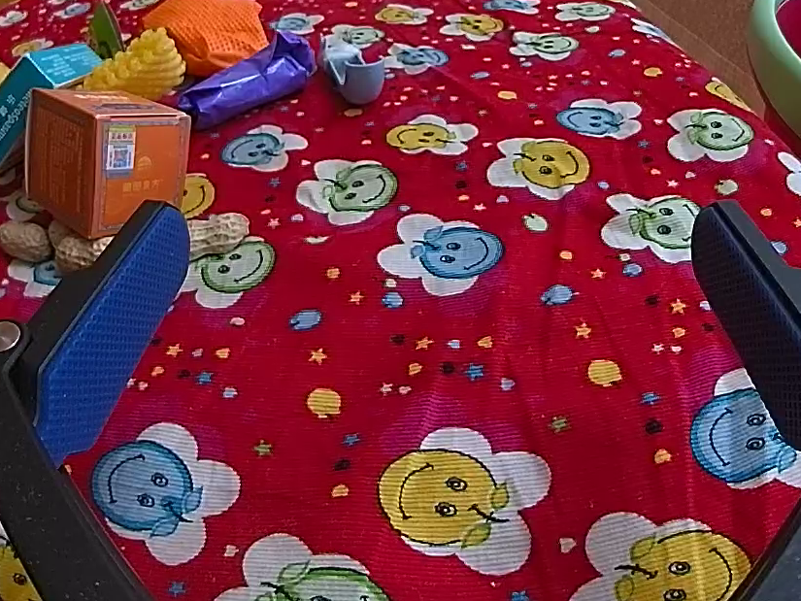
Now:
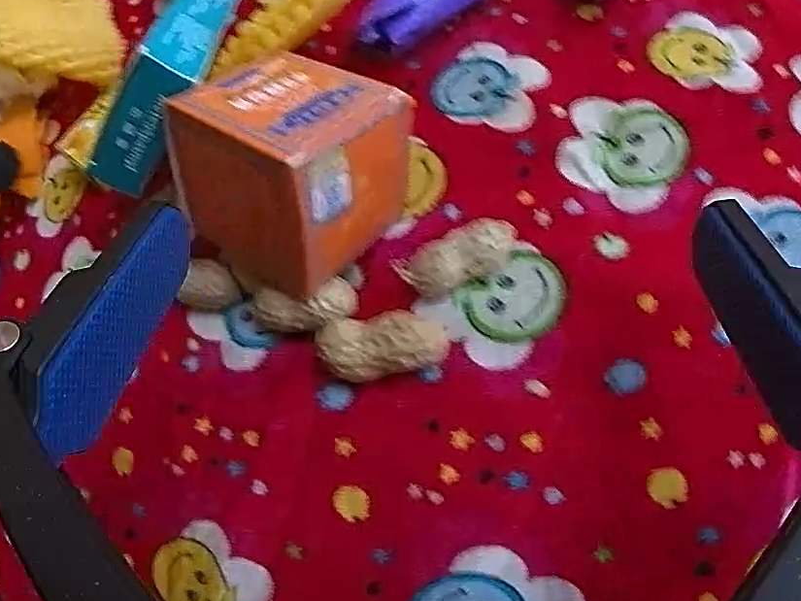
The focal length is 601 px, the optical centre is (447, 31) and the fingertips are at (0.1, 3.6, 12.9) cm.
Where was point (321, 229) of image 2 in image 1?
[108, 180]
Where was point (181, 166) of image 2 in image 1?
[30, 141]
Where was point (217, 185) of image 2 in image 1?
[50, 150]
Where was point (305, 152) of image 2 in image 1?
[108, 115]
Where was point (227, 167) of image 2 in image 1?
[59, 131]
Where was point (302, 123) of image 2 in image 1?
[112, 107]
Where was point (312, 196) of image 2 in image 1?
[106, 148]
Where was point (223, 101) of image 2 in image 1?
[69, 93]
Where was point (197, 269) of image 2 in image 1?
[20, 225]
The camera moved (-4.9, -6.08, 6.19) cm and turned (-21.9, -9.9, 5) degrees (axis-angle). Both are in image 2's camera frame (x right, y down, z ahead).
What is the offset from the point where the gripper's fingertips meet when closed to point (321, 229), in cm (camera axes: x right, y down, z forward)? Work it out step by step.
Same point in image 1: (108, 180)
Lens distortion: too large to triangulate
Depth ~ 13.3 cm
Right of the camera ~ -2.9 cm
Down from the camera ~ 4.6 cm
Offset = (right, down, depth) - fingertips = (-2.9, 4.6, 13.3) - (0.1, 3.6, 12.9) = (-3.0, 1.0, 0.4) cm
Between the fingers? maybe
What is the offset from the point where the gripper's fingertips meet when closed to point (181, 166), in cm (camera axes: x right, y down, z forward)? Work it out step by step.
Same point in image 1: (30, 141)
Lens distortion: too large to triangulate
Depth ~ 14.7 cm
Right of the camera ~ -7.1 cm
Down from the camera ~ 3.6 cm
Offset = (right, down, depth) - fingertips = (-7.1, 3.6, 14.7) - (0.1, 3.6, 12.9) = (-7.2, 0.0, 1.8) cm
Between the fingers? no
